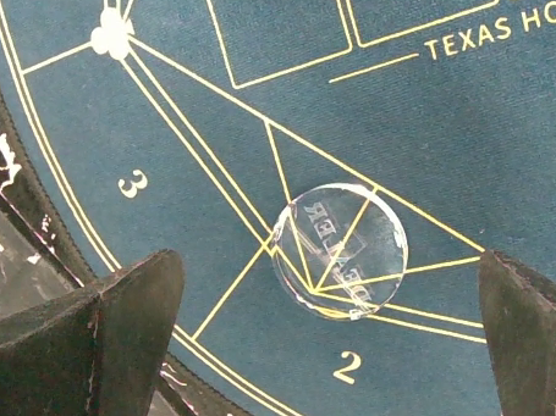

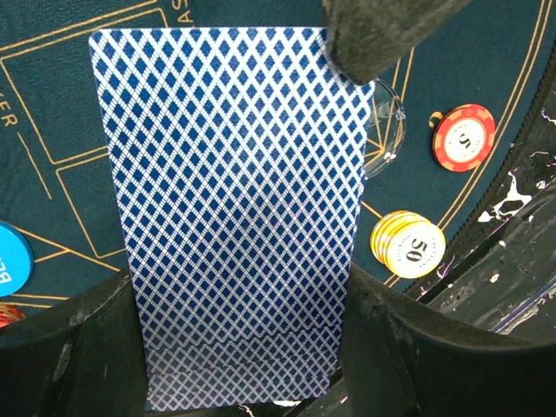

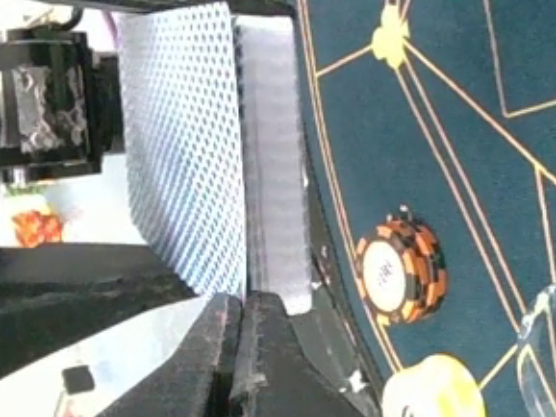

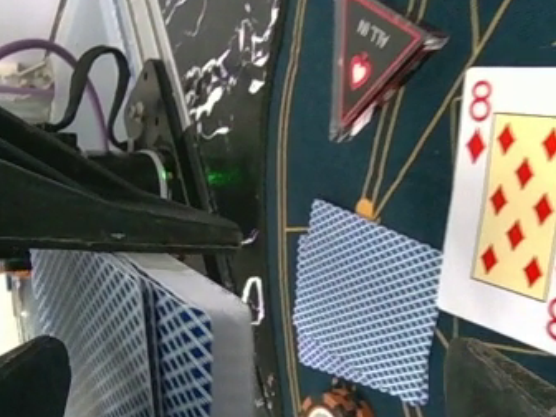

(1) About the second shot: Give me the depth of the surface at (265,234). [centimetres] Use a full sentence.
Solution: The distance between the lens and the surface at (265,234) is 10.3cm.
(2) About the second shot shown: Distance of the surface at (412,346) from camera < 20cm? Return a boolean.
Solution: true
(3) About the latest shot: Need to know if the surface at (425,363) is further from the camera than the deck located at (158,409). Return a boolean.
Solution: true
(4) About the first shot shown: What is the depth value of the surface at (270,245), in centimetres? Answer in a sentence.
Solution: The distance from the camera to the surface at (270,245) comes out to 26.2cm.
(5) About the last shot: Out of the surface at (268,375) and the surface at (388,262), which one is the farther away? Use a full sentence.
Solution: Given the surface at (268,375) and the surface at (388,262), the farther one from the lens is the surface at (268,375).
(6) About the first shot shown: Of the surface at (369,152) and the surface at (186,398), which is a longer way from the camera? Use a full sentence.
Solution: Of the surface at (369,152) and the surface at (186,398), the one sitting further away is the surface at (186,398).
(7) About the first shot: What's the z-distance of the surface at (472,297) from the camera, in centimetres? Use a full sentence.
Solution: The camera sees the surface at (472,297) at a depth of 22.6cm.
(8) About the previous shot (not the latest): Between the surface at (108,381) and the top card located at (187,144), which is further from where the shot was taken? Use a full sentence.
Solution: Checking the top card located at (187,144) against the surface at (108,381), the farther from the camera turns out to be the surface at (108,381).
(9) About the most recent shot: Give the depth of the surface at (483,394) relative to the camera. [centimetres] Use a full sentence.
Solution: The z-distance from the camera to the surface at (483,394) is 11.7cm.
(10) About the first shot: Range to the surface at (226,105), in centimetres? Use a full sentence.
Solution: Seen from the camera, the surface at (226,105) lies at a depth of 25.5cm.
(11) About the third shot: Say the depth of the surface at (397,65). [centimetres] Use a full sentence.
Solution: The estimated depth of the surface at (397,65) from the camera is 32.8cm.
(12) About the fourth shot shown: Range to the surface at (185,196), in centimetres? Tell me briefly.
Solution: The surface at (185,196) lies at roughly 47.0cm from the camera.
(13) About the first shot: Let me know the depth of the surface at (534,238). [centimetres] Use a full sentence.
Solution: The picture puts the surface at (534,238) at a depth of 21.0cm.
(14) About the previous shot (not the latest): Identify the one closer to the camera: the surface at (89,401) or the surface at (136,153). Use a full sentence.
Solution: In the comparison between the surface at (89,401) and the surface at (136,153), the closer to the camera is the surface at (136,153).
